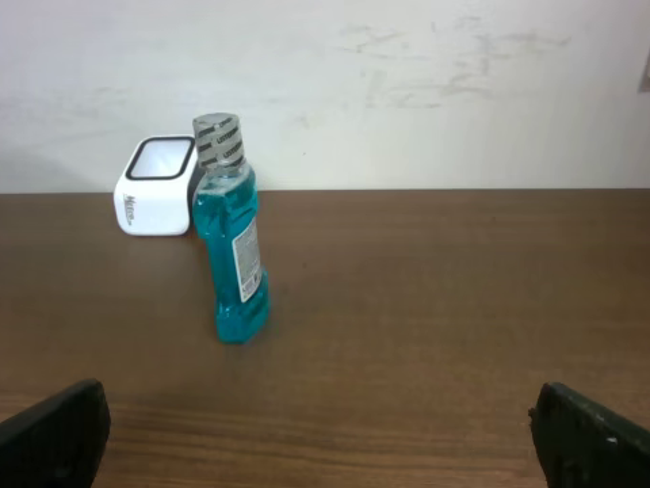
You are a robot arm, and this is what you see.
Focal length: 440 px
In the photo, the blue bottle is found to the left of the gripper.
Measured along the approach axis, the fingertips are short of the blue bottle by 21.1 cm.
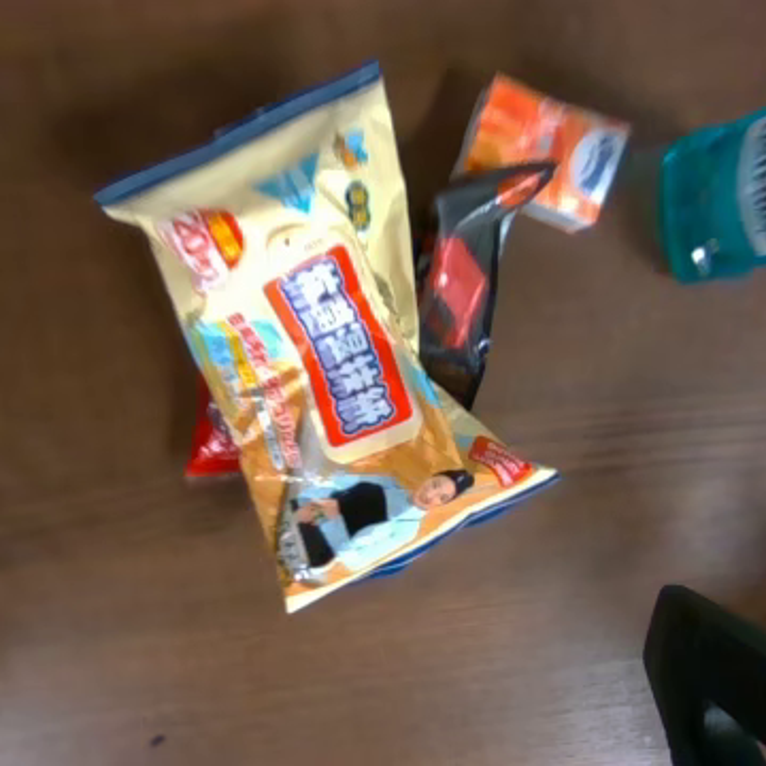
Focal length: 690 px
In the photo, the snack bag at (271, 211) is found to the left of the gripper.
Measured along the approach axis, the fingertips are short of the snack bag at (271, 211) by 22.7 cm.
